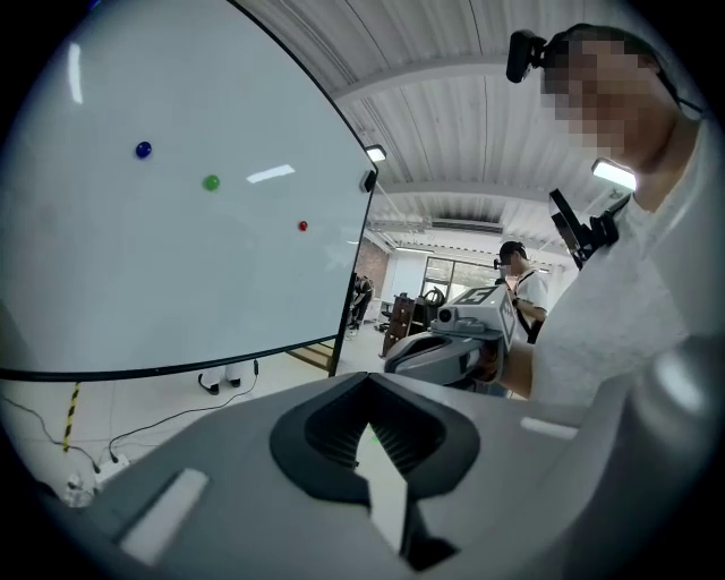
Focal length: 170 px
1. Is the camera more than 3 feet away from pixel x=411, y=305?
yes
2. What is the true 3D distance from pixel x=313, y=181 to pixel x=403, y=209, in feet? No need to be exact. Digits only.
11
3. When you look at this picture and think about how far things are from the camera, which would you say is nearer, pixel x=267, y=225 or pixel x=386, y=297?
pixel x=267, y=225
